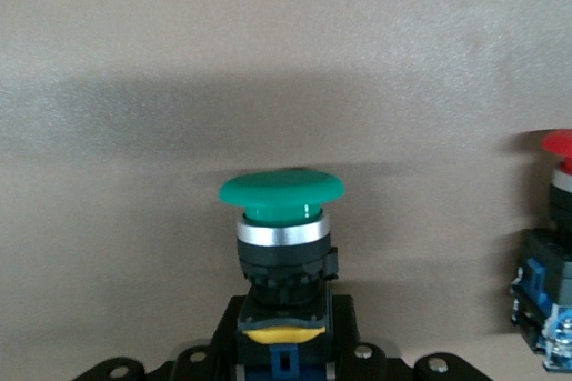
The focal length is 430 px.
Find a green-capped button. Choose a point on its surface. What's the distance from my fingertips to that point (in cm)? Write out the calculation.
Where the fingertips would meet: pixel (290, 319), depth ≈ 16.4 cm
Green-capped button: pixel (278, 197), depth ≈ 13.1 cm
Ahead = object depth − fingertip depth = 13.1 − 16.4 = -3.3 cm
Right of the fingertips ≈ -0.2 cm
Down from the fingertips ≈ -4.9 cm
Distance = √(ahead² + right² + down²) = √((-3.3)² + (-0.2)² + (-4.9)²) = 5.9 cm
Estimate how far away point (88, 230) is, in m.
0.166
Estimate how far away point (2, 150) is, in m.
0.161
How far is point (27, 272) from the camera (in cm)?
16.9
